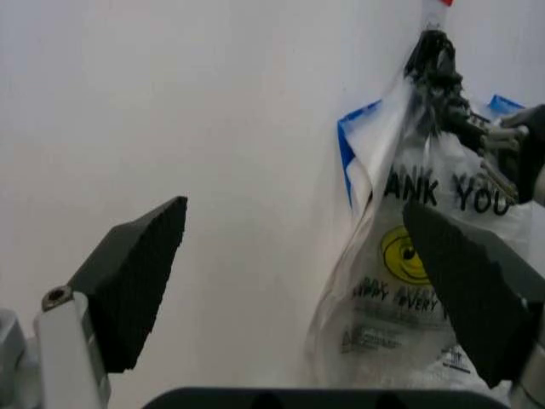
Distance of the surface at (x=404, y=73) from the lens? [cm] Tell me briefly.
Approximately 42.1 cm.
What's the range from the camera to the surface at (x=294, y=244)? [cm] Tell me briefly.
The surface at (x=294, y=244) sits about 45.8 cm away.
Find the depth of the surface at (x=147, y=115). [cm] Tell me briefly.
The depth is 40.5 cm.
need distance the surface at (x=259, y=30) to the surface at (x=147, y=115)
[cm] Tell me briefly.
It's about 19.0 cm.
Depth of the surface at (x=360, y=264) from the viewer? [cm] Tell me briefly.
43.9 cm, roughly.
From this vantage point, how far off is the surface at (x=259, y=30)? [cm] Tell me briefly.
The depth is 40.8 cm.
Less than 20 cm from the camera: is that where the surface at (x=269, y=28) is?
no
